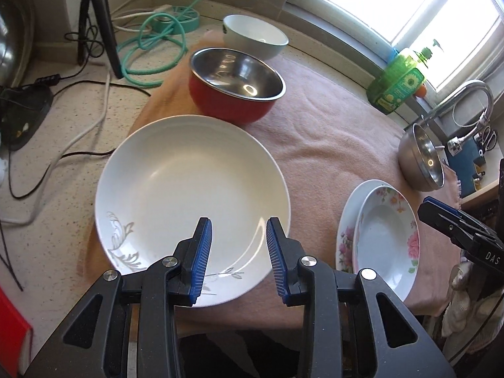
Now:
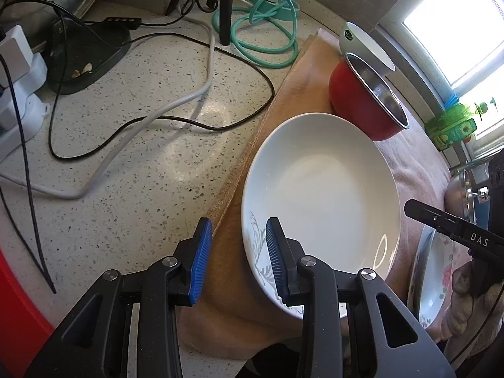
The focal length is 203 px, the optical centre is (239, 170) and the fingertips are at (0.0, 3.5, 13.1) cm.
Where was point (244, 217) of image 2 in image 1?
[96, 217]
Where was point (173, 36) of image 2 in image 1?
[82, 83]
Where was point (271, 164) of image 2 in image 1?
[124, 173]
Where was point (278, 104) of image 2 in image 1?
[140, 121]
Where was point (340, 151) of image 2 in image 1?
[206, 145]
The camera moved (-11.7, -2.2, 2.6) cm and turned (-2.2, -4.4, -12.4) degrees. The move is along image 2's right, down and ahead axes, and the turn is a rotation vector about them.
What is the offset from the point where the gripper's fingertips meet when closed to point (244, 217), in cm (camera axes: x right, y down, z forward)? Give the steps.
Match in image 1: (96, 217)
Lens distortion: too large to triangulate
Depth: about 12.4 cm
Right of the camera = (x - centre x) * depth / focal length = (244 - 239) * 12.4 / 203 = 0.3 cm
Down from the camera = (y - centre y) * depth / focal length = (217 - 170) * 12.4 / 203 = 2.9 cm
From the fingertips = (right, down, depth) - fingertips = (0.3, 2.9, 12.4) - (0.0, 3.5, 13.1) = (0.3, -0.6, -0.7) cm
If I closed now, would that point be between the fingertips? yes
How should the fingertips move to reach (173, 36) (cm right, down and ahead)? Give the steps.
Match in image 1: (82, 83)
Lens distortion: too large to triangulate
Depth: about 22.8 cm
Right of the camera: about -9.2 cm
Down from the camera: about -18.8 cm
From the fingertips = (right, down, depth) - fingertips = (-9.2, -18.8, 22.8) - (0.0, 3.5, 13.1) = (-9.2, -22.3, 9.7) cm
If I closed now, would that point be between the fingertips? no
